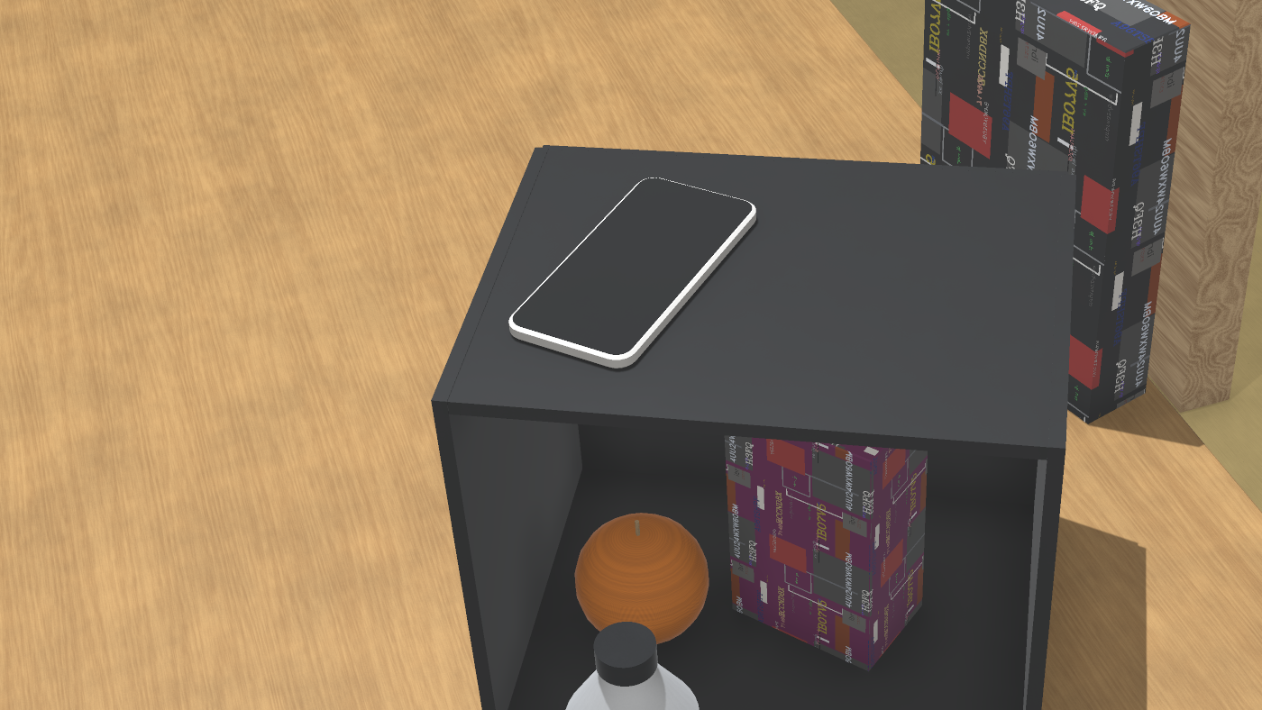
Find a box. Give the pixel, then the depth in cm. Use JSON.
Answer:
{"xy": [827, 541], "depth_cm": 111.1}

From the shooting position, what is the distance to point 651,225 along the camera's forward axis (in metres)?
1.074

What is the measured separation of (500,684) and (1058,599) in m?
0.336

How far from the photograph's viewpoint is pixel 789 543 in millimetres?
1133

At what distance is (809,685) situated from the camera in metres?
1.150

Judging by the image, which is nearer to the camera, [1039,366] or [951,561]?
[1039,366]

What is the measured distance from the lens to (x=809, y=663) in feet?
3.814

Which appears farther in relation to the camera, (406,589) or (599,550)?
(406,589)

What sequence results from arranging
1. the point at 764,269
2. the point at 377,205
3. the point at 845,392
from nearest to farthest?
the point at 845,392, the point at 764,269, the point at 377,205

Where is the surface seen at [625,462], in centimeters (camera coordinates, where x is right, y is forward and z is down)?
(-0.4, 129.6, 6.9)

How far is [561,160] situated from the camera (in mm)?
1143

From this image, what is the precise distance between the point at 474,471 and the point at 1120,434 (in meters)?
0.480

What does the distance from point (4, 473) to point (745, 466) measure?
0.537 metres

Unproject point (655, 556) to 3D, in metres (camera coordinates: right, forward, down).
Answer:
(0.014, 1.141, 0.114)

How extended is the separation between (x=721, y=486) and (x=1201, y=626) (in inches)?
11.97

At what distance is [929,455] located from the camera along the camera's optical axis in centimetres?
124.4

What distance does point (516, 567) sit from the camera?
1.146 m

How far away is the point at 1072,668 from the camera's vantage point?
3.798ft
